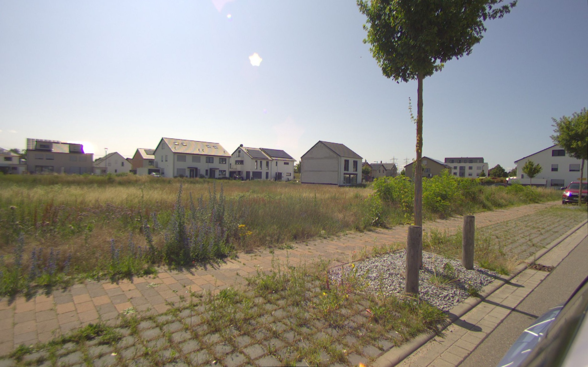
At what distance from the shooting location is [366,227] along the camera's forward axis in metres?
8.29

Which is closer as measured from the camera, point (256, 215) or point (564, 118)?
point (256, 215)

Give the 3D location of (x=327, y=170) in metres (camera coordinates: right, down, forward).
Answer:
(8.31, -2.03, 66.78)

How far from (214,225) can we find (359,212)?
528 centimetres

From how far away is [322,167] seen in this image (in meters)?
68.0

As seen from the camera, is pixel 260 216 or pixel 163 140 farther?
pixel 163 140

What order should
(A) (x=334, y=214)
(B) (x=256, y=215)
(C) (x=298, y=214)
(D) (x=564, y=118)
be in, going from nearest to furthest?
(B) (x=256, y=215)
(C) (x=298, y=214)
(A) (x=334, y=214)
(D) (x=564, y=118)

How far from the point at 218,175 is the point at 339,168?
29054mm

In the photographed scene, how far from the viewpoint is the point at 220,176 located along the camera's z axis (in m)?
73.2

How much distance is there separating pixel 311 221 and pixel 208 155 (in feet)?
220

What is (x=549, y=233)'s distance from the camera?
8712 mm

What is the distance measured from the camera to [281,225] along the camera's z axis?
22.6ft

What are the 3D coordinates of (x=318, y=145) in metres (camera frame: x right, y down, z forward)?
(6.53, -7.53, 68.92)

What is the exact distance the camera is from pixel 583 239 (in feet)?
26.4

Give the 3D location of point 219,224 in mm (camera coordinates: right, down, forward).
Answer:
(-1364, 817, 5833)

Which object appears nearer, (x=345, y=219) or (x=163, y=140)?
(x=345, y=219)

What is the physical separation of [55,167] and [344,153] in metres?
74.8

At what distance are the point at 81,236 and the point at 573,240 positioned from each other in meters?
10.9

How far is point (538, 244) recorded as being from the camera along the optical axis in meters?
7.08

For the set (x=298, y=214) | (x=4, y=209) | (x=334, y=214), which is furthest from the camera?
(x=4, y=209)

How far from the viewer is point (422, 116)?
15.7ft

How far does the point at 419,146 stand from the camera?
471 cm

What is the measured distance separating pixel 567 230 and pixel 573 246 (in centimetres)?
273
